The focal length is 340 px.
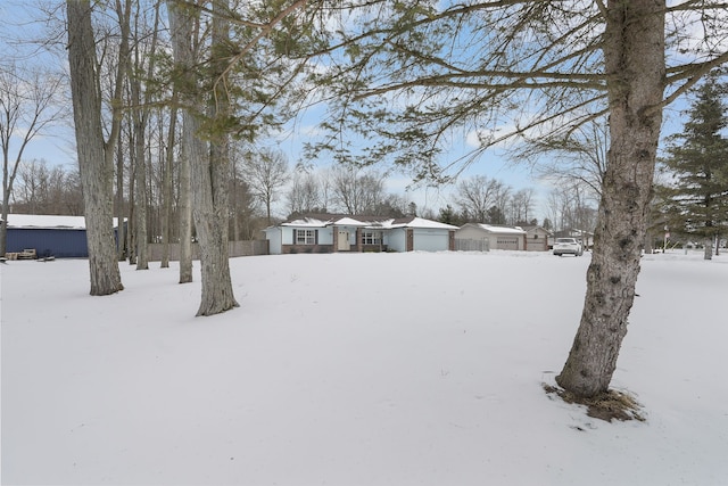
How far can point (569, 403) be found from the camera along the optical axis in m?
2.68

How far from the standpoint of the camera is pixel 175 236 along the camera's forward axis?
28547 millimetres

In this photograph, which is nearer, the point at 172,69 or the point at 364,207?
the point at 172,69

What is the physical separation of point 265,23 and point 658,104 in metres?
2.83

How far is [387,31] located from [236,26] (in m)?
1.33

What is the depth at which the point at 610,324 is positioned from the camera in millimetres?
2646

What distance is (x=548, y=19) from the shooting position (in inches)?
136

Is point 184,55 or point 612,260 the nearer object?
point 612,260

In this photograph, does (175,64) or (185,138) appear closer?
(175,64)

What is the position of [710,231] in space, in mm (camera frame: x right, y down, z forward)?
(12719, -418, 12477)

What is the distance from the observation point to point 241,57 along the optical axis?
2.77 metres

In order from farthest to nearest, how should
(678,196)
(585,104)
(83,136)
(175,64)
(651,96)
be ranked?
(678,196) > (83,136) > (585,104) > (175,64) > (651,96)

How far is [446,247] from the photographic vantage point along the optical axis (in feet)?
93.5

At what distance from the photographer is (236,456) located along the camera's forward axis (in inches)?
81.6

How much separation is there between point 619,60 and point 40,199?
4862 cm

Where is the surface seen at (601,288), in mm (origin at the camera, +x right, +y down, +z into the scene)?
(1839, 353, 2635)

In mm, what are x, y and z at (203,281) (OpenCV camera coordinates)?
(-2511, 603, 5301)

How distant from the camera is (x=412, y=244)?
2738cm

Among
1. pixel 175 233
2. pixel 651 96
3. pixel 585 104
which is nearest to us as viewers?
pixel 651 96

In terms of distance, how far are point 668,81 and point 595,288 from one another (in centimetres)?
157

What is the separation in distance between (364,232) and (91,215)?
22243 millimetres

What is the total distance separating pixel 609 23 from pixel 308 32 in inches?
89.5

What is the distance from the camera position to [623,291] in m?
2.59
